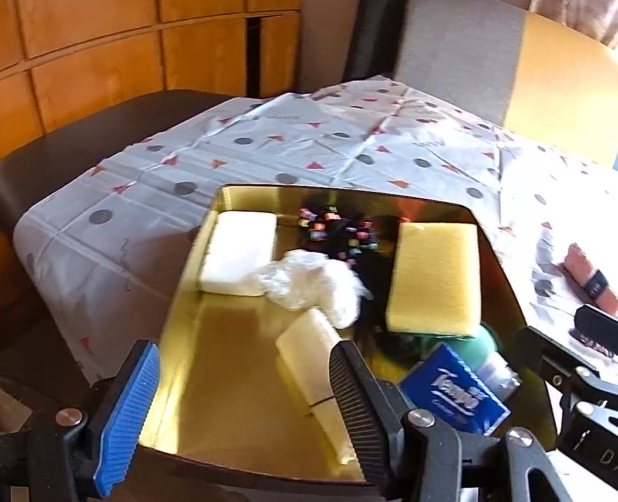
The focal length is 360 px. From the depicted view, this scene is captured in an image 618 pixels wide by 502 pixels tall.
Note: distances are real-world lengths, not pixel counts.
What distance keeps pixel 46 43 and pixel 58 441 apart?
818mm

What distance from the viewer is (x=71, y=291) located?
11.96 inches

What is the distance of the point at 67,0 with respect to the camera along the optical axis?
1.644ft

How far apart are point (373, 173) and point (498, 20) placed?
80.1 cm

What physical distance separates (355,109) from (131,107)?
50.0 centimetres

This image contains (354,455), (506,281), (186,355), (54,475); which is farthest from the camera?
(506,281)

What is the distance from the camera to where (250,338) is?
0.924ft

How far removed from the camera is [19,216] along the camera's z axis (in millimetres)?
385

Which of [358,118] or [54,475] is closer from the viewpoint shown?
[54,475]

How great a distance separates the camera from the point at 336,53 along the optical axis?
1.344 metres

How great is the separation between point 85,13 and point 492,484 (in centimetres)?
92.5

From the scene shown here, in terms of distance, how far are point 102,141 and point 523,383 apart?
2.283 ft

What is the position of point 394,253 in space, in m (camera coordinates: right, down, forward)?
(0.086, 0.002, 0.359)

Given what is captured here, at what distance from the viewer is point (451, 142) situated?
629mm

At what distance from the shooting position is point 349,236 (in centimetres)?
33.7

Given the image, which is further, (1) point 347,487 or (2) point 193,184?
(2) point 193,184

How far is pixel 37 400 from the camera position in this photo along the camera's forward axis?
467mm

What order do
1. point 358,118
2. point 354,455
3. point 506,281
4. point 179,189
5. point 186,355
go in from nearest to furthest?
point 354,455 < point 186,355 < point 506,281 < point 179,189 < point 358,118

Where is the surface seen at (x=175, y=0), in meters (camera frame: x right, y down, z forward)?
(-0.327, -0.684, 0.755)

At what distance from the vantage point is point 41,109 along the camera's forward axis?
0.577m

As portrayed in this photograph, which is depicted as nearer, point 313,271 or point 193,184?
point 313,271

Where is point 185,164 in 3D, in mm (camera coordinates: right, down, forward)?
(-175, -125, 486)

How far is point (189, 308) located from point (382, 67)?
1107 mm
